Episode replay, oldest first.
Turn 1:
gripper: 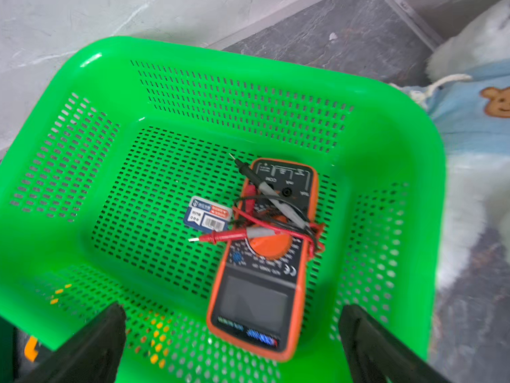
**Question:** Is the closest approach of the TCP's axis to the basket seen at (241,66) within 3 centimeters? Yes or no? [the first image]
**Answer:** No

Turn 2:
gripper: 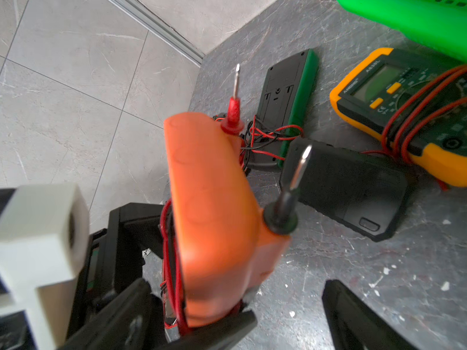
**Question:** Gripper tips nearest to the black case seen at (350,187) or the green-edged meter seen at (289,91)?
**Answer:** The black case

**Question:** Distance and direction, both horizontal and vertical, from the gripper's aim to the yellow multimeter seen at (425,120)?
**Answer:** Right 13.0 centimeters; up 5.8 centimeters

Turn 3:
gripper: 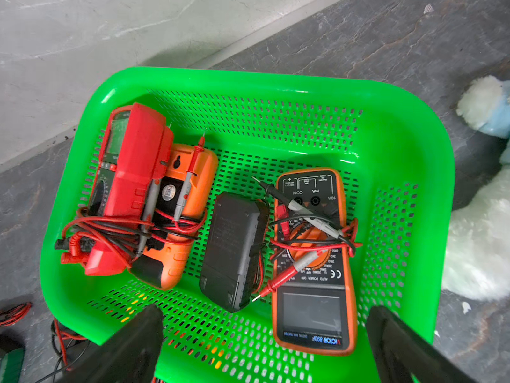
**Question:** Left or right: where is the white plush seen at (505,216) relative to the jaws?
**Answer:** Right

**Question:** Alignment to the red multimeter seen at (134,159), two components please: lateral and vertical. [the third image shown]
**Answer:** Left 14.1 centimeters; up 1.7 centimeters

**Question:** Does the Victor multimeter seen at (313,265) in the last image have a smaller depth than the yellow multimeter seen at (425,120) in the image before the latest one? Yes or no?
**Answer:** No

